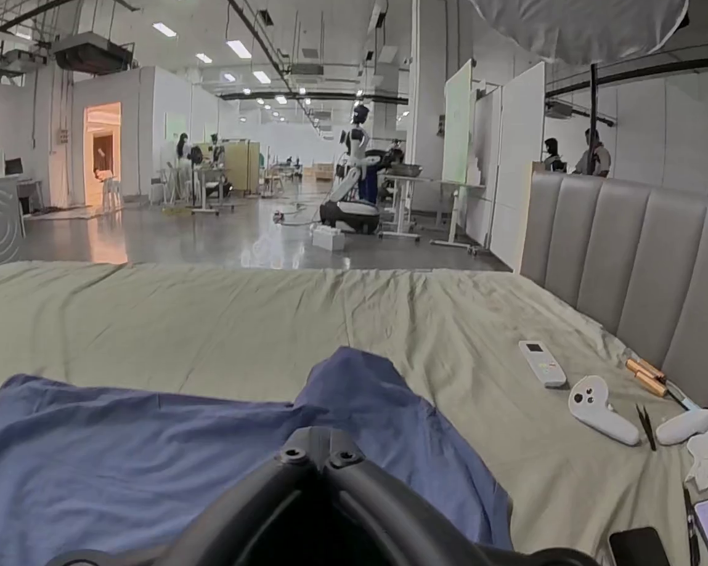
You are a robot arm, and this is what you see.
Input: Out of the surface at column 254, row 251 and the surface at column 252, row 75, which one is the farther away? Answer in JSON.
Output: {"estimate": "surface at column 252, row 75"}
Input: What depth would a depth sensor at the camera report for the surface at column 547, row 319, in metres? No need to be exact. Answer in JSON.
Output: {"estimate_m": 0.8}
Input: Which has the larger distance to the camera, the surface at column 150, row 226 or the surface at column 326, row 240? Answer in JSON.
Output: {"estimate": "surface at column 150, row 226"}
